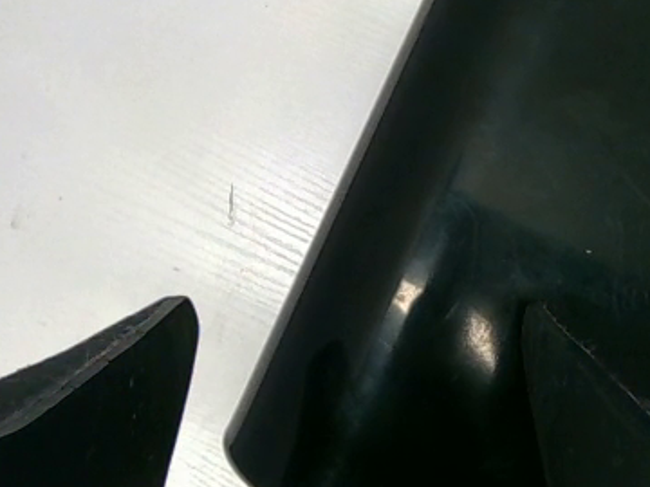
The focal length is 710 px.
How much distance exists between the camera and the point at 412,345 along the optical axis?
0.485 feet

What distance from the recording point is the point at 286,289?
0.344 m

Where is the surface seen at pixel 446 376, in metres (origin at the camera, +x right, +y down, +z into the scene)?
(0.025, 0.028, 0.146)

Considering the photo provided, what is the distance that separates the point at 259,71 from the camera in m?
0.356

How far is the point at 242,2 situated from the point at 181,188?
0.327ft

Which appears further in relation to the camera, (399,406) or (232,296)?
(232,296)

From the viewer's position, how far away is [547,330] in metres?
0.125

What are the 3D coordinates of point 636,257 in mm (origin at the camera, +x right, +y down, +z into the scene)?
(65, 3, 143)

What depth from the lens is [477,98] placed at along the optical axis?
0.153 meters

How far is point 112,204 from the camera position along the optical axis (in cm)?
35.8

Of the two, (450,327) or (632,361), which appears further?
(450,327)

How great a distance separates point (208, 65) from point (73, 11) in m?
0.078

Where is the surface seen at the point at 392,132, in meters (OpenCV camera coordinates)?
(0.016, -0.026, 0.163)

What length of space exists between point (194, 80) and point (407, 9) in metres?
0.113

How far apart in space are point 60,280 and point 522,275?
0.272 metres

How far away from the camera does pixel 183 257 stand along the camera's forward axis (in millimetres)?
351

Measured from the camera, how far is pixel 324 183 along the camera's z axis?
1.136 feet

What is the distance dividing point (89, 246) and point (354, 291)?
0.777 feet

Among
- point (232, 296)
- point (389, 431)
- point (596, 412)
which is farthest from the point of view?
point (232, 296)

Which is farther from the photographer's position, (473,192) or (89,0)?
(89,0)

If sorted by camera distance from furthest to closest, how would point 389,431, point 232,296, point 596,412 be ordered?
1. point 232,296
2. point 389,431
3. point 596,412

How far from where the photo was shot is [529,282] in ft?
0.478

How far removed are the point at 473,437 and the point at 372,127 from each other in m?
0.076
